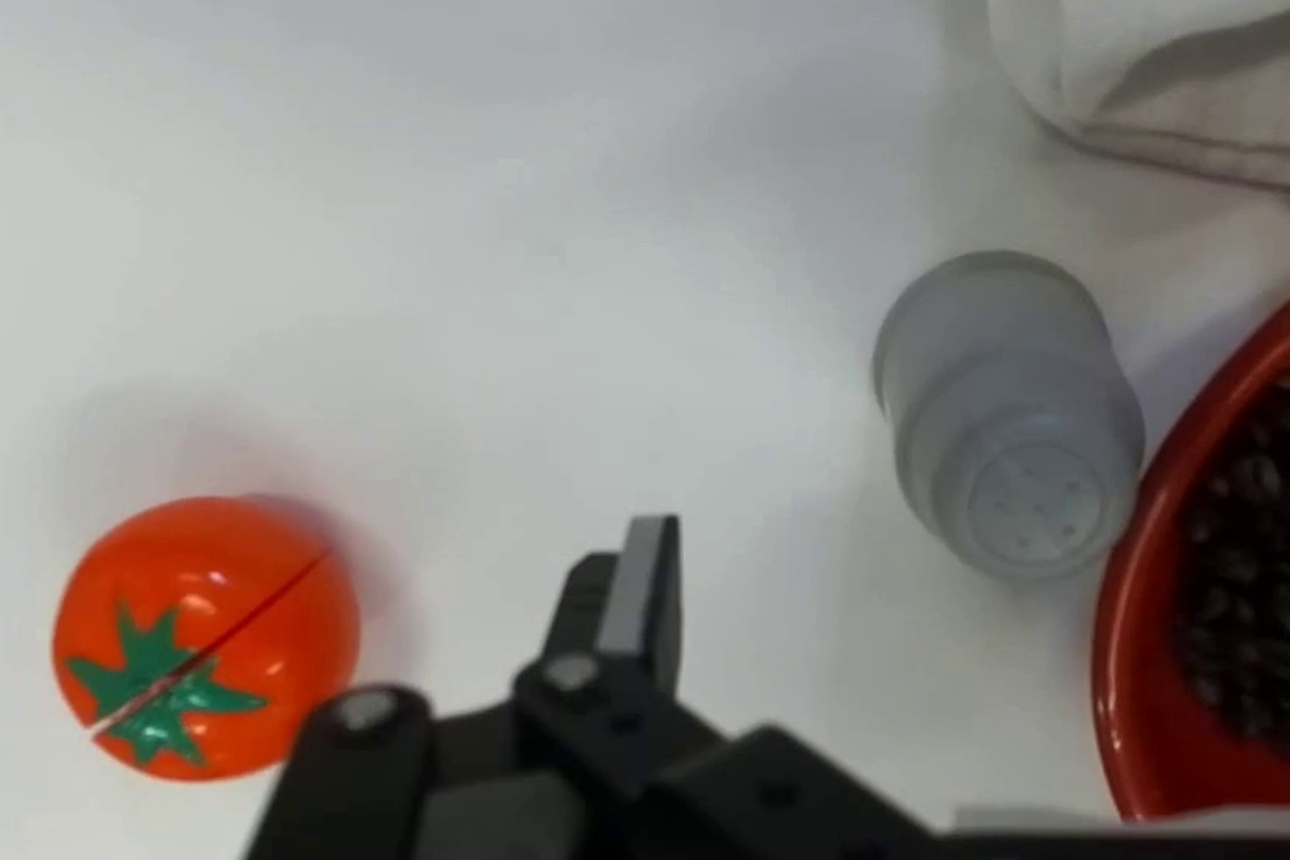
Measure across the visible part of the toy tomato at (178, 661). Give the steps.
Real size ≈ 5.7 cm
Edge pixels: (103, 748), (297, 526)
Size in pixels = √((297 − 103)² + (748 − 526)²) = 295 px
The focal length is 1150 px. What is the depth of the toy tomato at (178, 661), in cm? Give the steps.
Distance = focal length × real size ÷ size in pixels = 1150 × 5.7 ÷ 295 = 22.2 cm
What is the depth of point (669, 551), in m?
0.145
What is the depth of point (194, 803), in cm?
29.0
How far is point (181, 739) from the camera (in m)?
0.226
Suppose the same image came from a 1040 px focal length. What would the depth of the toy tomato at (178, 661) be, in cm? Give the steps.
Distance = focal length × real size ÷ size in pixels = 1040 × 5.7 ÷ 295 = 20.1 cm
